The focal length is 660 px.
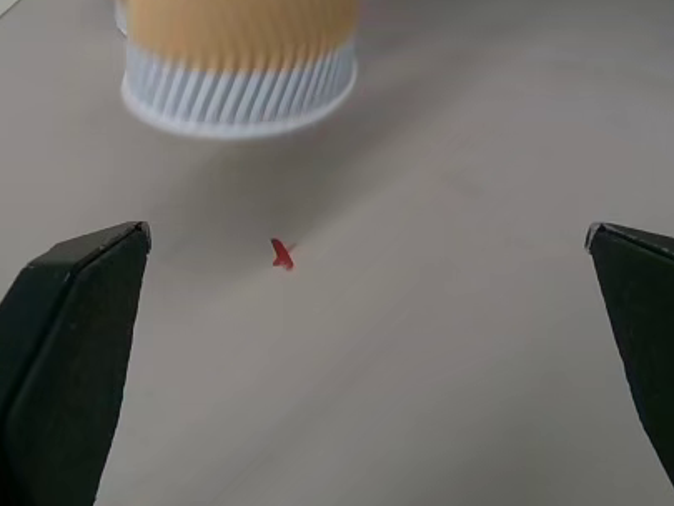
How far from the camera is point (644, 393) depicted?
3.63 inches

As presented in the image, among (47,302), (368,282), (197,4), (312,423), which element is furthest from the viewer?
(368,282)

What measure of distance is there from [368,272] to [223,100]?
8.8 cm

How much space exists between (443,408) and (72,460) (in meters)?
0.145

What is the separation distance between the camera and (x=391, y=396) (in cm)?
20.5

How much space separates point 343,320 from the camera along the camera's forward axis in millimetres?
224

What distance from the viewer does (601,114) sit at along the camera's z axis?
29.0cm

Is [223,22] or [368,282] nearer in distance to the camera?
[223,22]

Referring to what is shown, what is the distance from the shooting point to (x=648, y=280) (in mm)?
89

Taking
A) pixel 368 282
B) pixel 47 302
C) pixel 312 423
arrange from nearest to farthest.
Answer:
pixel 47 302
pixel 312 423
pixel 368 282

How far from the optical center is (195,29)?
167 mm

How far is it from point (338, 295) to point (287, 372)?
0.111ft

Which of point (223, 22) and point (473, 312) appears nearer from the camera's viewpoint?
point (223, 22)

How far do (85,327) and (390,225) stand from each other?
185 millimetres

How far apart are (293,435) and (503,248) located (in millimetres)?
102

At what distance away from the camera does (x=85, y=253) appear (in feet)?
0.263

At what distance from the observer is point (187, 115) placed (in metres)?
0.178

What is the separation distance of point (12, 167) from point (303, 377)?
0.540ft

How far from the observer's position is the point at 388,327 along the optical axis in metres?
0.222

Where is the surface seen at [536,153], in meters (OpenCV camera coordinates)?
(0.083, -0.042, 0.274)

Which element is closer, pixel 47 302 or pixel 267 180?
pixel 47 302

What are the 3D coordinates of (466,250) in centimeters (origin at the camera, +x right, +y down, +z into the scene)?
(4.7, -0.1, 24.2)

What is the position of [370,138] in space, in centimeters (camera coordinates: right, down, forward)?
(1.4, -4.9, 28.2)
